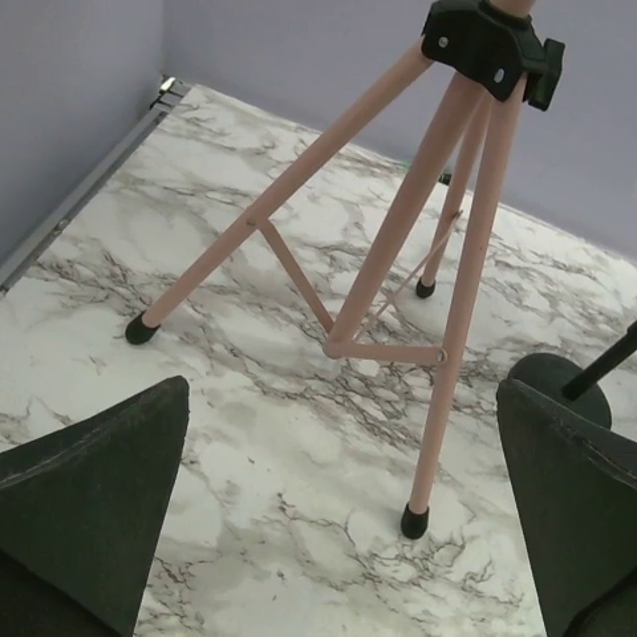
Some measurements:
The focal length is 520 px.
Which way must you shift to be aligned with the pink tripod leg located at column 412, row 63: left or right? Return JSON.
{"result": "right"}
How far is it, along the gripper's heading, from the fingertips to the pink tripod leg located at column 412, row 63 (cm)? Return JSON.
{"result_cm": 17.8}
